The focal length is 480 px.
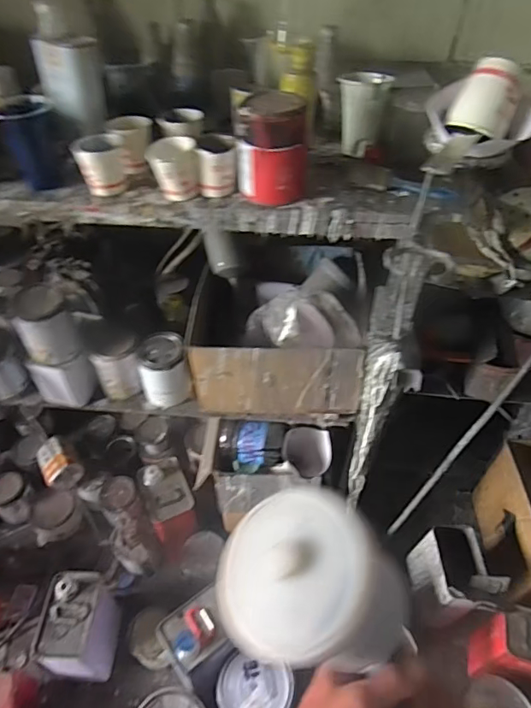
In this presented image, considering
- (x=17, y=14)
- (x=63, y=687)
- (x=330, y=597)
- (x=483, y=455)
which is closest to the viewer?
(x=330, y=597)

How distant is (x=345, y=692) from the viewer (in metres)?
0.35

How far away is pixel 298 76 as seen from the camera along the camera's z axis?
829 mm

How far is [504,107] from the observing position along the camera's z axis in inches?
19.94

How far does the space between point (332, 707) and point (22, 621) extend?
1178 mm

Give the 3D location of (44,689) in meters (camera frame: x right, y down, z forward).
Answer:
(-0.527, 0.802, 1.161)

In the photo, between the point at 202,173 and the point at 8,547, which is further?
the point at 8,547

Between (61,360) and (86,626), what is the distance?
1.843 feet

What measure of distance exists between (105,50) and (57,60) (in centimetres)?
26.8

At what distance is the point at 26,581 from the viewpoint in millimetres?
1316

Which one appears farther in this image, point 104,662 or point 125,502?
point 125,502

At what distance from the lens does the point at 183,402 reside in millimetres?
1071

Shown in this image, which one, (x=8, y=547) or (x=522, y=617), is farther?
(x=8, y=547)

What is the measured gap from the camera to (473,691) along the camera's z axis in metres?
1.02

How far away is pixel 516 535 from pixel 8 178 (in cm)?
138.0

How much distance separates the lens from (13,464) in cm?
145.1

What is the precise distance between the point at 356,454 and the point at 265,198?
1.812 ft

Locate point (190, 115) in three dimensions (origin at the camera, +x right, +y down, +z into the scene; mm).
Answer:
(-130, -414, 833)

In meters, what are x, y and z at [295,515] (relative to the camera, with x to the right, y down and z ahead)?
(0.019, 0.104, 0.312)

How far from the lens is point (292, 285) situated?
1.13 metres

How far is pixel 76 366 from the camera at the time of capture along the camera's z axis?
103.5cm

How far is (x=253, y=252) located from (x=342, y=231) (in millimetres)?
352

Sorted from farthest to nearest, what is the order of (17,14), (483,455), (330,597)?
(483,455), (17,14), (330,597)
